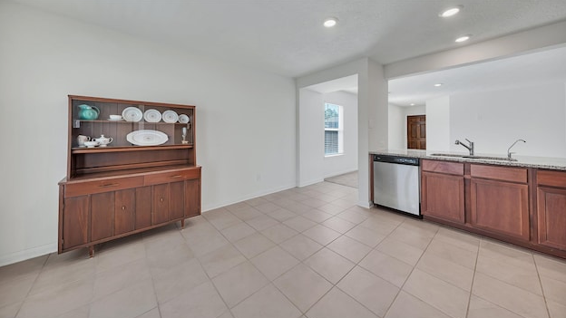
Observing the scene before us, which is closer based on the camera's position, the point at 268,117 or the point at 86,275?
the point at 86,275

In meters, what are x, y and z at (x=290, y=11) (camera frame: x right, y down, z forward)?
(0.08, -1.58, 2.17)

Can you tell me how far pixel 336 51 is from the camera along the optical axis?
319 centimetres

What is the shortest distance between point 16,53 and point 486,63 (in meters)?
6.84

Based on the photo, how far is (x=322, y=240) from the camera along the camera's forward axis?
2407mm

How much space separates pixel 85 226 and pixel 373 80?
4.36m

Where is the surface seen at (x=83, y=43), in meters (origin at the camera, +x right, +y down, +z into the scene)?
(-2.33, -1.36, 2.35)

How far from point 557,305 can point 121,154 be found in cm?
434

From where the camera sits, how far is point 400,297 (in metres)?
1.54

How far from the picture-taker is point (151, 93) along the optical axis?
281 cm

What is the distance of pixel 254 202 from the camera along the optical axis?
3.80 metres

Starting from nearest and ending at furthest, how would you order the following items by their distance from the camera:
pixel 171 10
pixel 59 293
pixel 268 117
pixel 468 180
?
1. pixel 59 293
2. pixel 171 10
3. pixel 468 180
4. pixel 268 117

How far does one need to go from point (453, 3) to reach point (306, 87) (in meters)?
2.78

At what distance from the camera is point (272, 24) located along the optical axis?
2.40 meters

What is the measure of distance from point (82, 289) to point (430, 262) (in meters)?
3.11

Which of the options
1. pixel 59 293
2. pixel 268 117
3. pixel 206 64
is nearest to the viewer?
pixel 59 293

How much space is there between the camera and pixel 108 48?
249cm

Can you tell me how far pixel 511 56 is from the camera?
2.72m

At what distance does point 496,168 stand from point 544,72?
13.2 feet

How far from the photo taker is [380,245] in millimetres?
2296

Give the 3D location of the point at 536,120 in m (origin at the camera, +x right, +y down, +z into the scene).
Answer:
(6.63, -1.02, 5.35)

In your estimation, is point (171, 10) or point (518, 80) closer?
point (171, 10)
